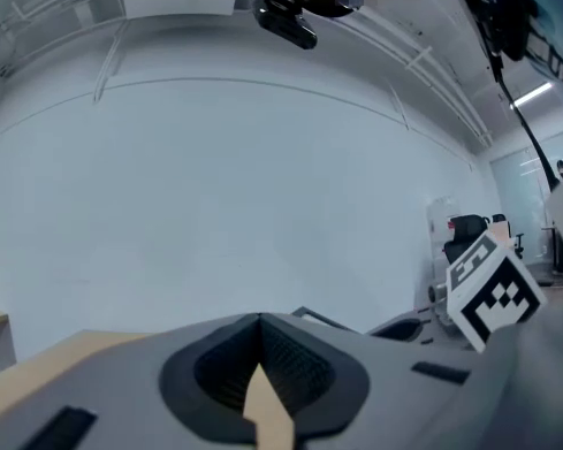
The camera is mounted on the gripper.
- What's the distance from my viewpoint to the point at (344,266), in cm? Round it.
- 83 centimetres
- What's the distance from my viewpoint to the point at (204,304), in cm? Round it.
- 59 centimetres
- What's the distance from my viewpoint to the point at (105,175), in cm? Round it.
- 50 centimetres
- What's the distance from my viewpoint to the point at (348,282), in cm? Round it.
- 83 centimetres
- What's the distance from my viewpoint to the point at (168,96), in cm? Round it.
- 66 centimetres
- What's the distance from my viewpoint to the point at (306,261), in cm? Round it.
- 77 centimetres
